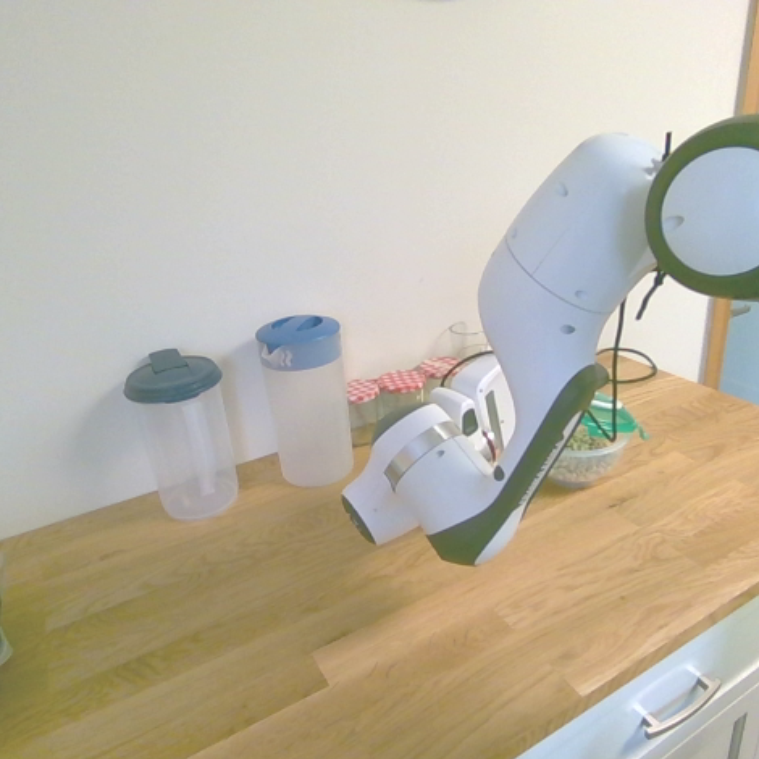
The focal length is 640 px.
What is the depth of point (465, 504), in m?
0.619
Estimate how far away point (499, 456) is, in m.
0.825
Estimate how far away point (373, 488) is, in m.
0.687
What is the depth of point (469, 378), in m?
0.773
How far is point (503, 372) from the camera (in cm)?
53.0
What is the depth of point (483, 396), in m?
0.771
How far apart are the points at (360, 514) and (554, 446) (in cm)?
24.9
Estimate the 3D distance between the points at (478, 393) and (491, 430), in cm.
6.9
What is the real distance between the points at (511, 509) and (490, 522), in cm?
2.5
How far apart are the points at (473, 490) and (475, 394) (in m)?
0.159
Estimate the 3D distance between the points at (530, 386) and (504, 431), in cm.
30.0
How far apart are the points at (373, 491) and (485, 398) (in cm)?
18.8
